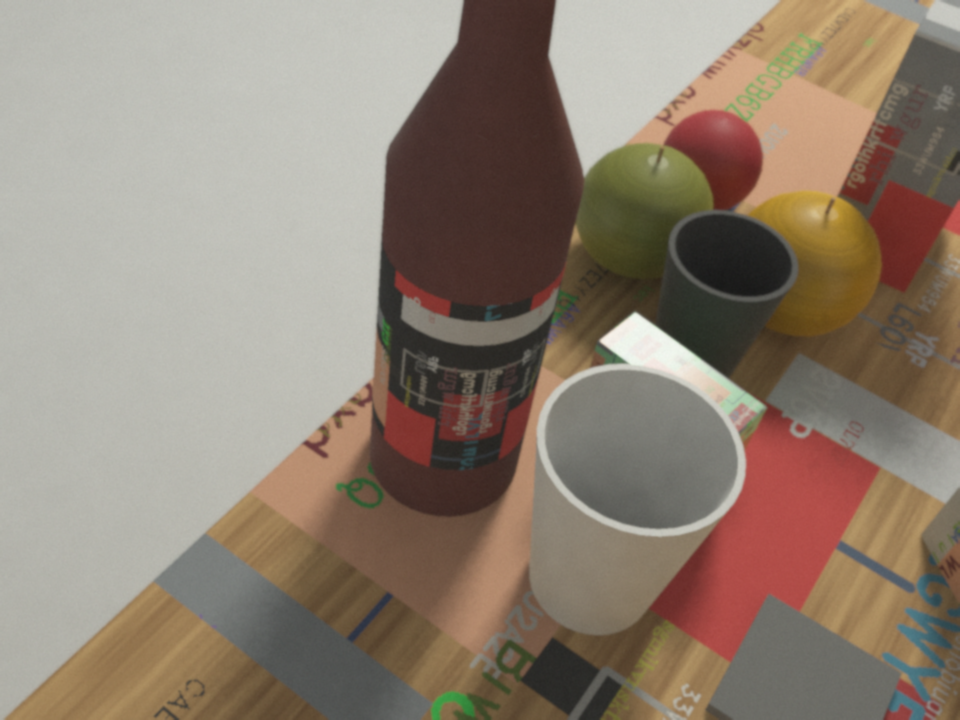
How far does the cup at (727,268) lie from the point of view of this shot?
roughly 58.4 cm

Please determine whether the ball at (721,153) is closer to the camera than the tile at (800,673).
no

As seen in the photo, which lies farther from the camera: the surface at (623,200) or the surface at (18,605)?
the surface at (18,605)

